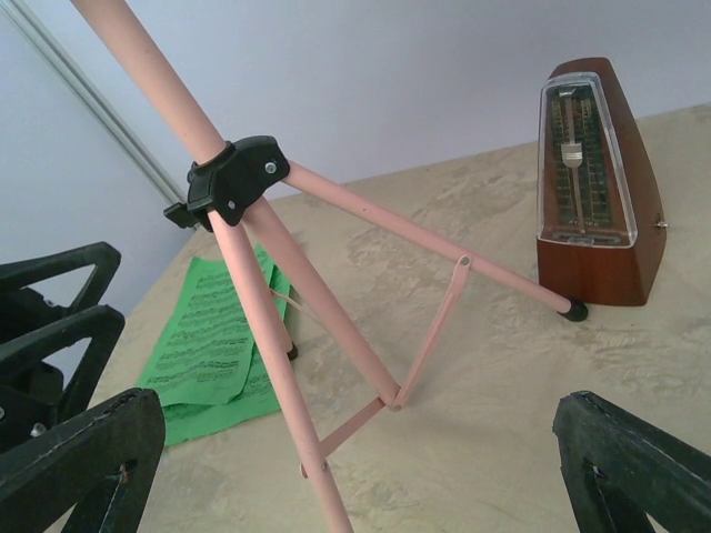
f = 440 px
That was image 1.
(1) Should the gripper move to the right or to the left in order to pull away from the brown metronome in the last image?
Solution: Left
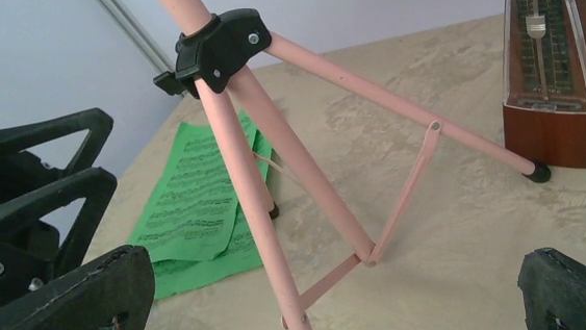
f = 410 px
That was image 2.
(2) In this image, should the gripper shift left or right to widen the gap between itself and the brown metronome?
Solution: Left
